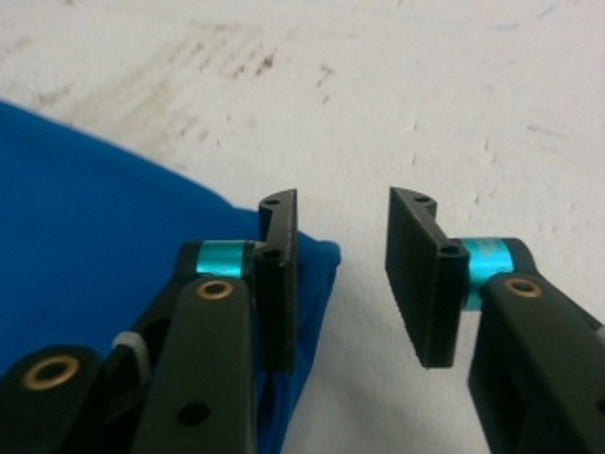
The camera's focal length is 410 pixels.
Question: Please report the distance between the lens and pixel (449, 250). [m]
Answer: 0.078 m

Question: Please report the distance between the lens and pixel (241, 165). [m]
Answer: 0.166 m

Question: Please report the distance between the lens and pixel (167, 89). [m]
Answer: 0.205 m

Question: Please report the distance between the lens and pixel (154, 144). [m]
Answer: 0.180 m

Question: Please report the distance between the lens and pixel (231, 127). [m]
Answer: 0.181 m

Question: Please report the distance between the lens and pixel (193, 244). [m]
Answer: 0.086 m

